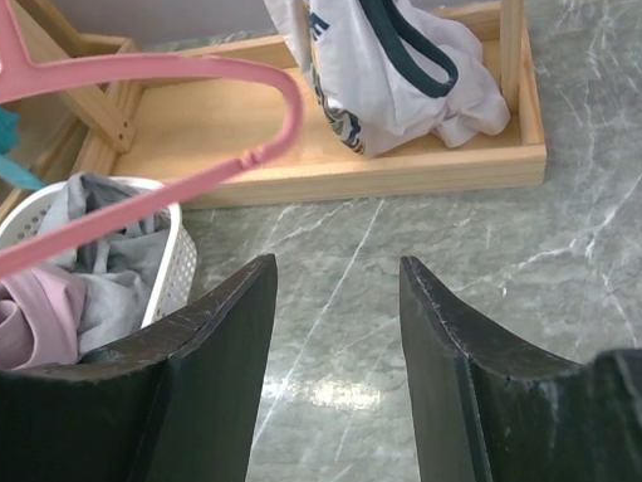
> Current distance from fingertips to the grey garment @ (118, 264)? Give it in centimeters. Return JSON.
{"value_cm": 44.5}
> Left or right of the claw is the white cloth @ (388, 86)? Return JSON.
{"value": "right"}
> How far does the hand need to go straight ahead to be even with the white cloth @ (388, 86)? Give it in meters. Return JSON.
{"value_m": 0.255}
